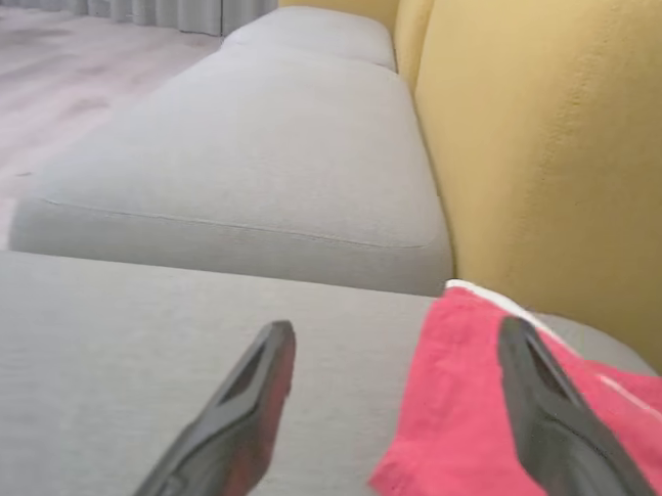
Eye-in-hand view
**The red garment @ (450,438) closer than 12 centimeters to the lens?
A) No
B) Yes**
A) No

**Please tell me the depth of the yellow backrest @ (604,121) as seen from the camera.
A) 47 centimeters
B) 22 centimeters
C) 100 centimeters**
A) 47 centimeters

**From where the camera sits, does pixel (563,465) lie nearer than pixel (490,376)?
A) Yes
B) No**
A) Yes

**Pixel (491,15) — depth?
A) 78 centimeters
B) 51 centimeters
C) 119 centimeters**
A) 78 centimeters

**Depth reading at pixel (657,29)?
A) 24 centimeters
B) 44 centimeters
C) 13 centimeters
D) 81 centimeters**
B) 44 centimeters

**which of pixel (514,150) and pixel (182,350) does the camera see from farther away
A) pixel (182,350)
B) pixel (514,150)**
B) pixel (514,150)

